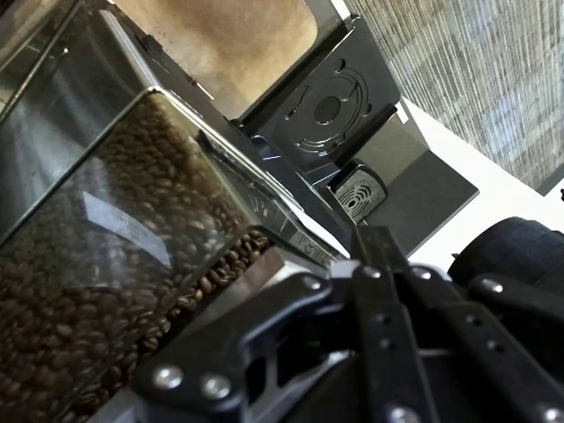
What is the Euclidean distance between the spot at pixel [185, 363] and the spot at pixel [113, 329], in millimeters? Approx. 139 mm
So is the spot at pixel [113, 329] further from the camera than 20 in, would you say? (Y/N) N
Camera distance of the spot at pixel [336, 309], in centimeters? Approx. 12.2 cm
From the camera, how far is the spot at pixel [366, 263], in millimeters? Approx. 135 mm
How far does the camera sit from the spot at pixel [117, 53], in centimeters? Approx. 32.6 cm
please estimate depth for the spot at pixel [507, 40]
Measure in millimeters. Approx. 2161 mm
